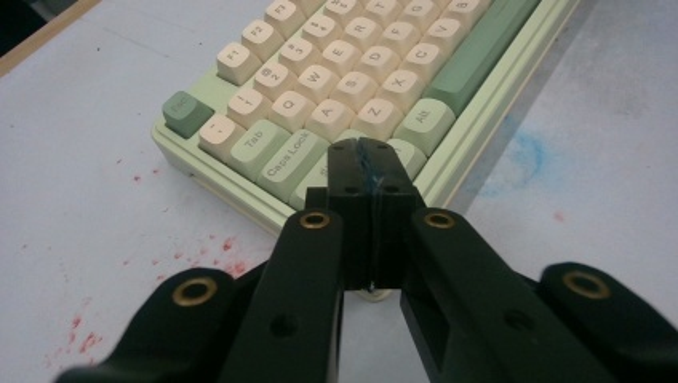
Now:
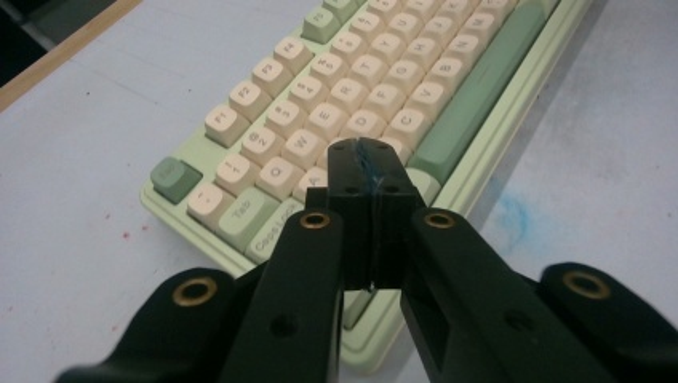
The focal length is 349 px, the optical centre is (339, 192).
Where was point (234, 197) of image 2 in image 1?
[245, 128]
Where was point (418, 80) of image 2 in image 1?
[433, 17]
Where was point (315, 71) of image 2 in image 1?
[329, 10]
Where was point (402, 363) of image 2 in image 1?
hidden
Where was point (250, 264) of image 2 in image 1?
[261, 191]
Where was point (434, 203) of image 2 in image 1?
[448, 132]
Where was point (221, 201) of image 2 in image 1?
[233, 132]
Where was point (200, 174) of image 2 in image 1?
[212, 111]
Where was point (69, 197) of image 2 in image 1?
[80, 144]
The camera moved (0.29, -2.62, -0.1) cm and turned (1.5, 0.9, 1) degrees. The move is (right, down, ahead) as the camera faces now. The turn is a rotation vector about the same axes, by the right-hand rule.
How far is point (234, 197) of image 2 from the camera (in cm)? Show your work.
Match in image 1: (245, 128)
Lens distortion: small
With the camera's turn undone = (245, 128) rotated by (-1.5, -0.9, -1) degrees = (238, 139)
Parallax in y = 139 - 197 = -58 px
Pixels from centre = 139 - 192 = -53 px
Depth = (focal length × move down - pixels from centre × move ahead) / parallax = (349 × (-2.62) - (-53) × (-0.1)) / (-58) = (-914.38 - 5.3) / (-58) = -919.68 / (-58) = 15.9 cm
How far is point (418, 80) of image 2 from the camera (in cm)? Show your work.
Match in image 1: (433, 17)
Lens distortion: small
With the camera's turn undone = (433, 17) rotated by (-1.5, -0.9, -1) degrees = (423, 27)
Parallax in y = 27 - 80 = -53 px
Pixels from centre = 27 - 192 = -165 px
Depth = (focal length × move down - pixels from centre × move ahead) / parallax = (349 × (-2.62) - (-165) × (-0.1)) / (-53) = (-914.38 - 16.5) / (-53) = -930.88 / (-53) = 17.6 cm
